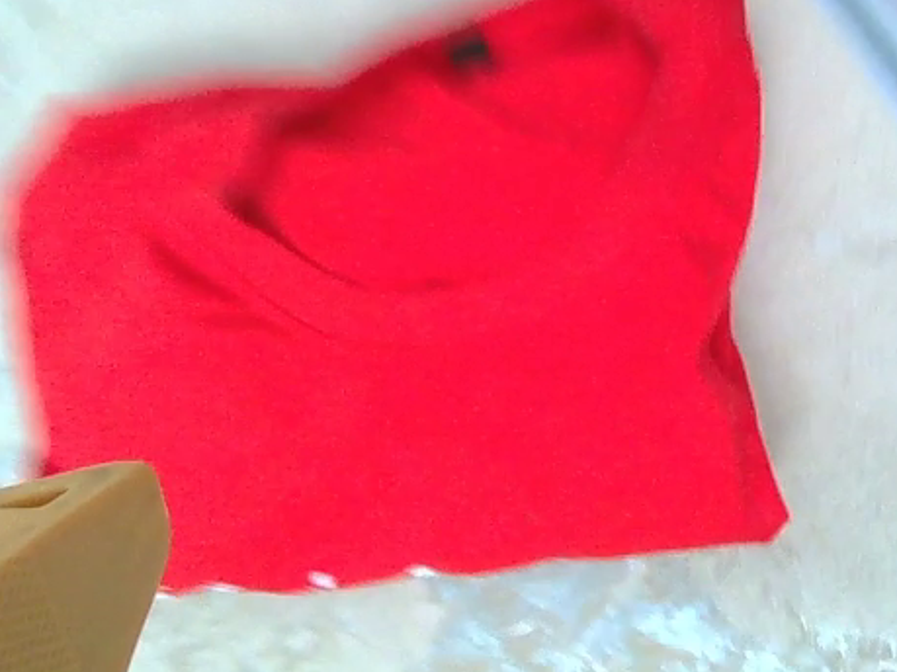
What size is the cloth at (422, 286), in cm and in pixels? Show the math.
True size ≈ 26.1 cm
Opposite edges: (23, 331), (740, 252)
Apparent size = √((740 - 23)² + (331 - 252)²) = 721 px
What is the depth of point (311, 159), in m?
0.27
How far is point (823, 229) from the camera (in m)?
0.27
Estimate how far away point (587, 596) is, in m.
0.26
